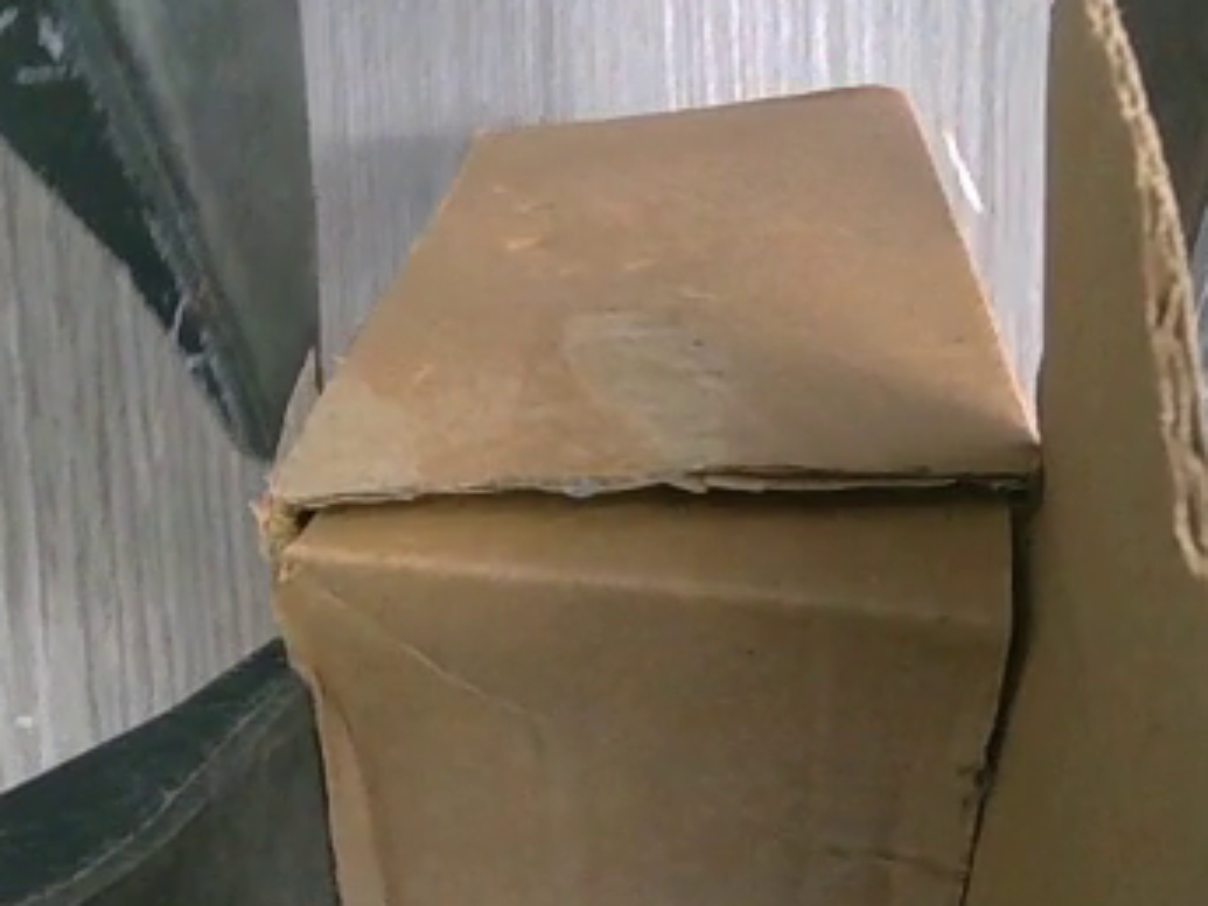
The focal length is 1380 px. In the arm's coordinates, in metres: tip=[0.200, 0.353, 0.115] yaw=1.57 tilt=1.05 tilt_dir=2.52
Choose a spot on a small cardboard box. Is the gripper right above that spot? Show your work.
Small cardboard box: pixel (782, 767)
Where the gripper would land: (202, 549)
Gap right in the picture ≈ -0.020 m, ignoring height (the point only appears right of the landing spot because of the viewpoint)
Gap up in the picture ≈ -0.001 m
Picture right, in the arm's axes = (cos(yaw), sin(yaw)) = (cos(1.57), sin(1.57)) = (0.001, 1.000)
Picture up, in the arm's axes = (-sin(yaw), cos(yaw)) = (-1.000, 0.001)
Move = gap right × picture right + gap up × picture up = -0.020 × (0.001, 1.000) + (-0.001) × (-1.000, 0.001) = (0.001, -0.020) m
Goal = tip + move = (0.200, 0.353) + (0.001, -0.020) = (0.201, 0.333) m
Length of the move = √(0.001² + (-0.020)²) = 0.02002 m
Lined up (within 0.02 m)? 0.02002 ≥ 0.02, so no
